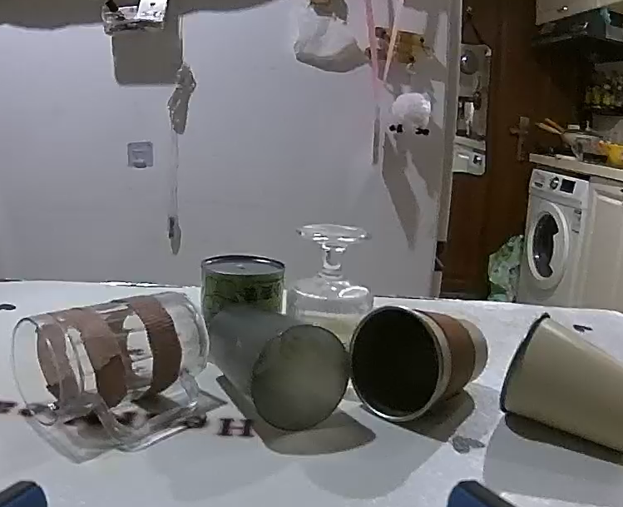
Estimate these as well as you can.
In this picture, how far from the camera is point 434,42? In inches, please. 49.1 inches.
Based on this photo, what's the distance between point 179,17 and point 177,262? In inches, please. 20.9 inches.
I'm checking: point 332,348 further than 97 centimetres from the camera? Nope.
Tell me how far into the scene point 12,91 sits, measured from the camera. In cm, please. 121.9 centimetres.
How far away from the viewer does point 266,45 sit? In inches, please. 48.8 inches.
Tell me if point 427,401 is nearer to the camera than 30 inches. Yep.
